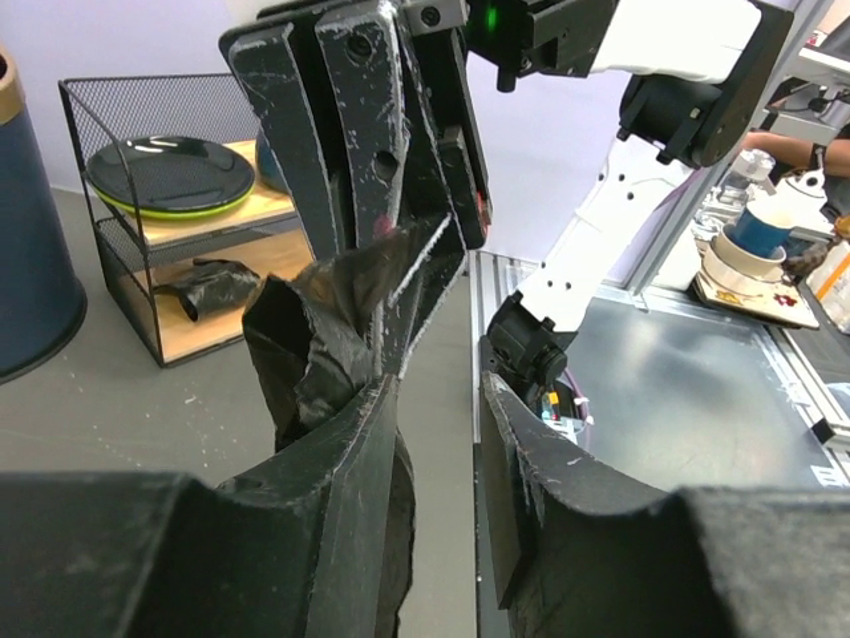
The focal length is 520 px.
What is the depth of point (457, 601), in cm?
46.1
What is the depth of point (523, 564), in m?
0.064
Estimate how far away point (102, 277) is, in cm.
64.5
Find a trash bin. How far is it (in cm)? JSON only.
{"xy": [43, 298], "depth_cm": 51.8}
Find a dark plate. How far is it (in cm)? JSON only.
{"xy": [187, 178], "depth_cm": 50.1}
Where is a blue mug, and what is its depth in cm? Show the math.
Position in the image: (760, 231)
Edges: (746, 252), (776, 208)
Apparent span = sqrt((776 - 746)**2 + (252 - 208)**2) = 53 px
Physical span ~ 8.5 cm
Distance from the camera = focal length * physical span / apparent span = 520 * 8.5 / 53 = 83.4 cm
